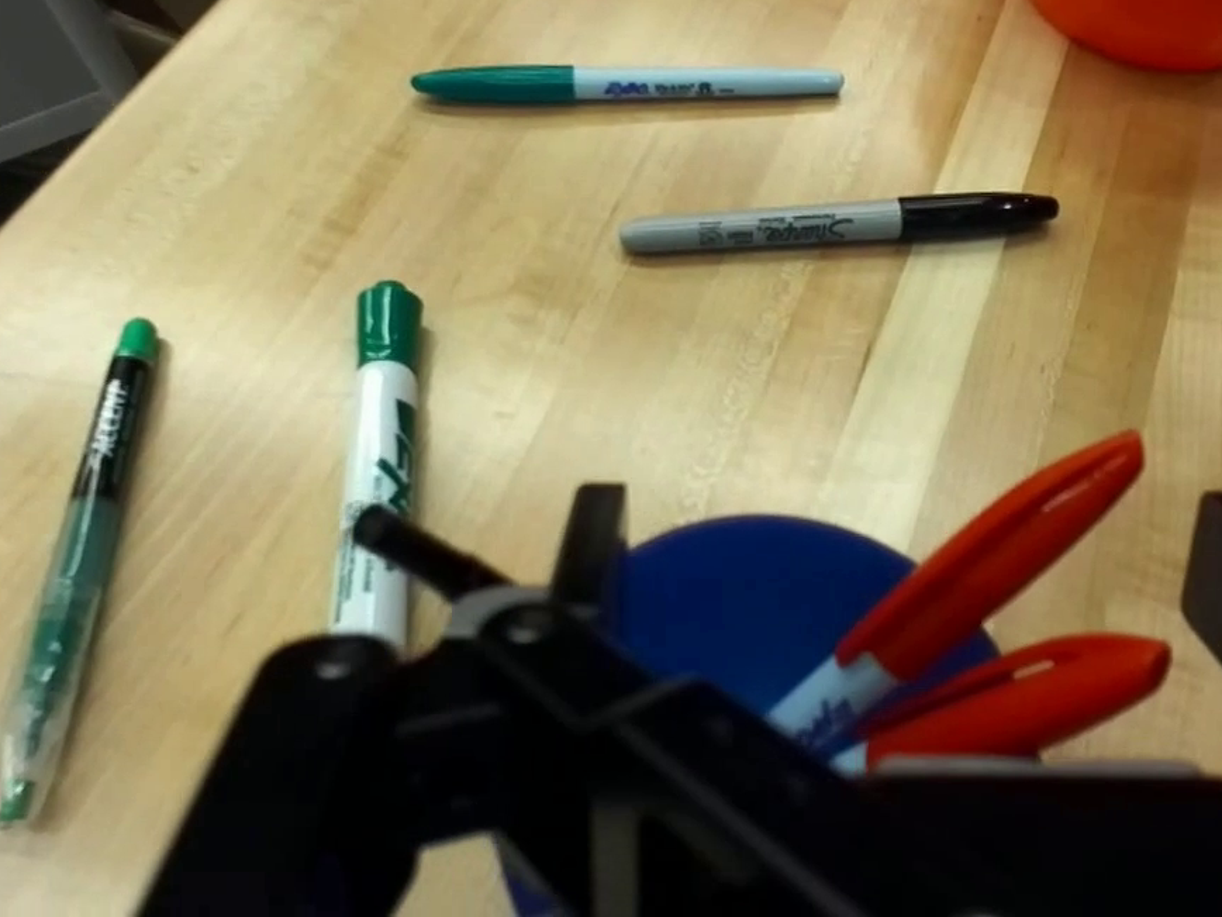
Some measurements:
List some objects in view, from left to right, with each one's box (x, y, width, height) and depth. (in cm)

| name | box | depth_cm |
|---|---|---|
| teal marker | [329, 282, 93, 372] | 24.5 |
| teal marker | [411, 65, 432, 41] | 33.9 |
| blue cup | [505, 516, 493, 401] | 17.7 |
| black marker | [619, 193, 440, 62] | 31.7 |
| red marker | [767, 431, 376, 317] | 15.8 |

